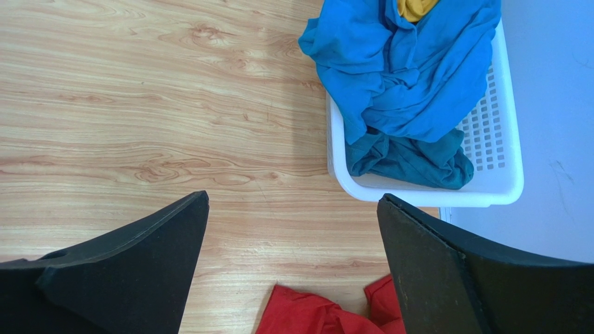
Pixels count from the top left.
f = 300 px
How far would I have to move to get from pixel (184, 122) to pixel (467, 214) in a straight line (mm)? Roughly is fine. Answer in a sentence.
=> I'd say 442 millimetres.
What's the camera depth reading for pixel (288, 279) (mm)? Roughly is fine. Tell me briefly.
=> Maybe 366 millimetres.
What's the depth to pixel (270, 90) (mm)? Roughly is fine. Tell me briefly.
=> Approximately 406 millimetres.
What distance is pixel (184, 122) from the camera at (mm)? Roughly is fine. Answer in a sentence.
=> I'd estimate 363 millimetres.
